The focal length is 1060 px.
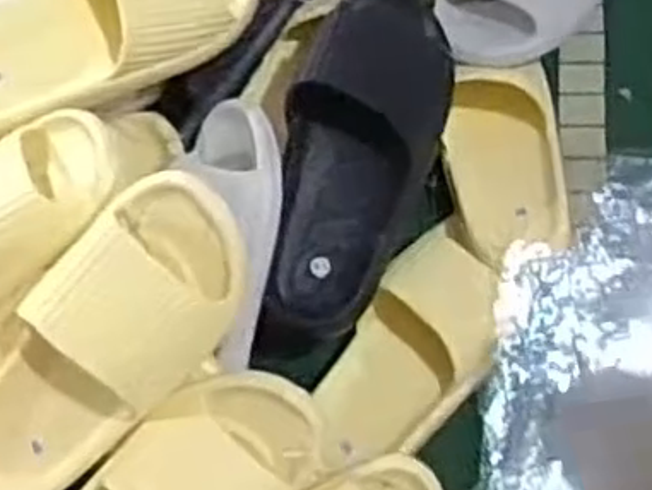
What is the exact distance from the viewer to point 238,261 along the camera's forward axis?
667mm

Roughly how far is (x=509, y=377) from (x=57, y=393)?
11.80 inches

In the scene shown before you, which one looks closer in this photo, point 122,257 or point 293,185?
point 122,257

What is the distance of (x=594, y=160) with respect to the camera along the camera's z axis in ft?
2.728

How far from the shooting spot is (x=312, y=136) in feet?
2.421

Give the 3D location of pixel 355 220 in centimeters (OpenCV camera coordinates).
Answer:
(2.1, -1.7, 73.9)

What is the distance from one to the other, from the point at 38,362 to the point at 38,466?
7.4 centimetres

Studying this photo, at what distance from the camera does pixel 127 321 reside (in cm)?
67.1

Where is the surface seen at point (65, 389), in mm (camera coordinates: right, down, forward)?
(-165, 93, 702)

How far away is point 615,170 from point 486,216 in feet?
0.396

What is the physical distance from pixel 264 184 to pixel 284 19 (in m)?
0.164

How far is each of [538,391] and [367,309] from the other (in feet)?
0.446

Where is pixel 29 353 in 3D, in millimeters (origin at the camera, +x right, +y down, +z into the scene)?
(-183, 68, 690)

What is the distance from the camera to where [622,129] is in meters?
0.833

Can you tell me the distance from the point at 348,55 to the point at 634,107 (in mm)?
240

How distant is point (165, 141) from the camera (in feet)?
2.610

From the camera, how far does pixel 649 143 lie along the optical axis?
0.817m

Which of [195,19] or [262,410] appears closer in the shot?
[262,410]

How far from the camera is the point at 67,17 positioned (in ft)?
2.534

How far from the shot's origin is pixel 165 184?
0.662 meters

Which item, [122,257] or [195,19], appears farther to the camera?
[195,19]
